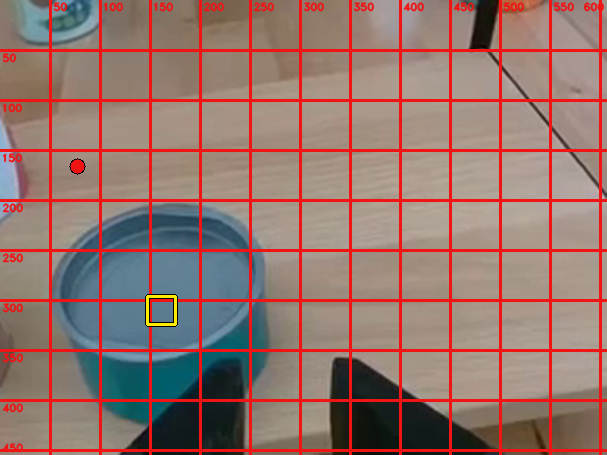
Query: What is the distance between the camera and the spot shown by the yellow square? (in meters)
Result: 0.199 m
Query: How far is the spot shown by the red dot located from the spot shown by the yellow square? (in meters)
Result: 0.128 m
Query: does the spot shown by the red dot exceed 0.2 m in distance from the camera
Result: yes
